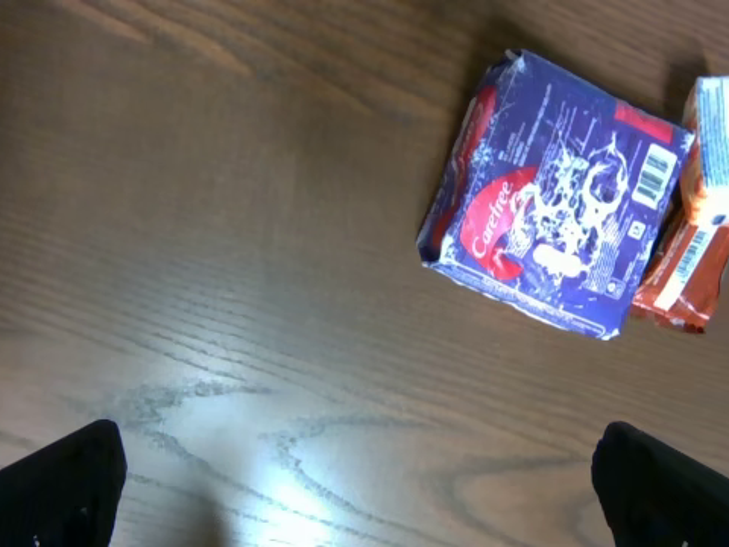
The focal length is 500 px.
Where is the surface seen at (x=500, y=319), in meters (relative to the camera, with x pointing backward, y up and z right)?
(-0.326, -0.030, 0.089)

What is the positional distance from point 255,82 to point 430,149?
4.43 inches

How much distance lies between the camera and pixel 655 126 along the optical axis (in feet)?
0.881

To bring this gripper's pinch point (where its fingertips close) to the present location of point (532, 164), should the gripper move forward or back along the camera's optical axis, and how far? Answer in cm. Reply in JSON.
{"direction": "forward", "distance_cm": 15.8}

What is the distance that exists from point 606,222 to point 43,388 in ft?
1.115

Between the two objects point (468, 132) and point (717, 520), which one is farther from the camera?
point (468, 132)

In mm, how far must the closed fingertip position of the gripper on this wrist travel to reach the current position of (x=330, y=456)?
243

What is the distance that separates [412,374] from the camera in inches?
12.68

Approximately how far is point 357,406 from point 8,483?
26.2 cm

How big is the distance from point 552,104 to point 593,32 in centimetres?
9.9

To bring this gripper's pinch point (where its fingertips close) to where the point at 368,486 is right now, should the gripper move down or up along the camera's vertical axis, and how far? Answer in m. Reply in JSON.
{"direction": "down", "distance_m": 0.108}

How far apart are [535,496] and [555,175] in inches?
8.86

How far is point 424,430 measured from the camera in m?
0.328

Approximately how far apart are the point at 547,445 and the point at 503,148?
0.210 metres

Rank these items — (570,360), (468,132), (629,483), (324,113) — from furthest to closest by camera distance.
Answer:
(570,360)
(324,113)
(468,132)
(629,483)

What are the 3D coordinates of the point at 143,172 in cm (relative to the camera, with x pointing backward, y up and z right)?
(-28.7, 5.9, -13.0)

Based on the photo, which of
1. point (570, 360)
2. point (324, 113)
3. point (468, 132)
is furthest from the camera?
point (570, 360)

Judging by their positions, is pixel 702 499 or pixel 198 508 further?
pixel 198 508

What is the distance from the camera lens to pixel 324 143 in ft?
0.981

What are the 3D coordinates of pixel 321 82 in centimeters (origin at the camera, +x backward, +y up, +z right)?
(-29.5, 11.4, -2.6)

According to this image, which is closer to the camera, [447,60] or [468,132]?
[468,132]

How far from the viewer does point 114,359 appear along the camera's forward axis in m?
0.297

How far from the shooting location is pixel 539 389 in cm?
33.5

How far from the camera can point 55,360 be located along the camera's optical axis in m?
0.292

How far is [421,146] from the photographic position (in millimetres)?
307

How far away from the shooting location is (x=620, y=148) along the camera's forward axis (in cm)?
26.3

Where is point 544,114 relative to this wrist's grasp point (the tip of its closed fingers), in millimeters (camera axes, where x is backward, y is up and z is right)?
(-159, 116, 95)
